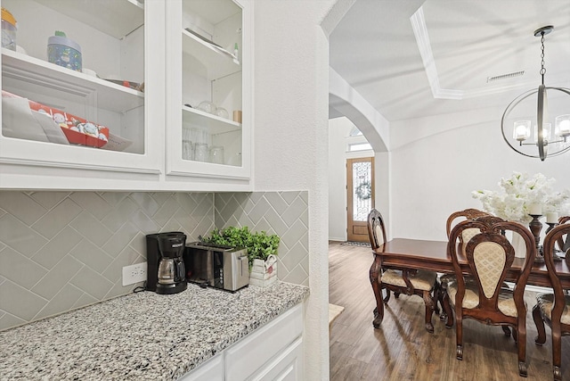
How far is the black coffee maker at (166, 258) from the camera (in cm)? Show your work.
Endpoints: (166, 232), (166, 294)
True size ≈ 28.5 cm
Apparent size = 294 − 232 = 62 px
Focal length ≈ 280 px
Depth = focal length × true size ÷ apparent size = 280 × 28.5 ÷ 62 = 128.7 cm
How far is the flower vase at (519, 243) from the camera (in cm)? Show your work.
Endpoints: (514, 231), (522, 258)
True size ≈ 24.7 cm
Apparent size = √((522 − 514)² + (258 − 231)²) = 28 px
Depth = focal length × true size ÷ apparent size = 280 × 24.7 ÷ 28 = 247.0 cm
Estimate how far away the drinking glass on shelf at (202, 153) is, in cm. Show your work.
Endpoints: (201, 143), (201, 161)
True size ≈ 8.4 cm
Apparent size = 161 − 143 = 18 px
Depth = focal length × true size ÷ apparent size = 280 × 8.4 ÷ 18 = 130.7 cm
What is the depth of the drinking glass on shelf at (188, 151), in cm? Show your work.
Endpoints: (188, 140), (188, 160)
True size ≈ 8.4 cm
Apparent size = 160 − 140 = 20 px
Depth = focal length × true size ÷ apparent size = 280 × 8.4 ÷ 20 = 117.6 cm
